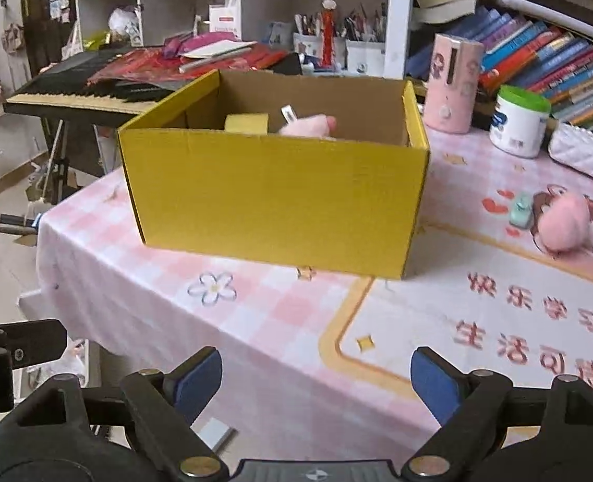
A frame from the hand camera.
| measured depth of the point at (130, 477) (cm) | 4.7 |
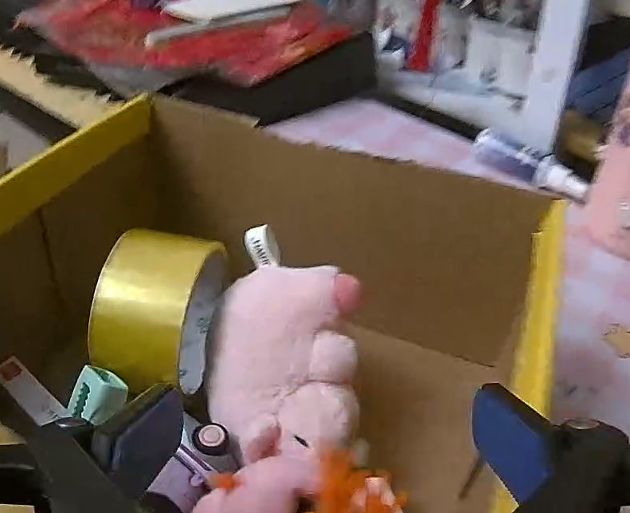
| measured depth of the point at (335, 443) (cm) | 23.0 |
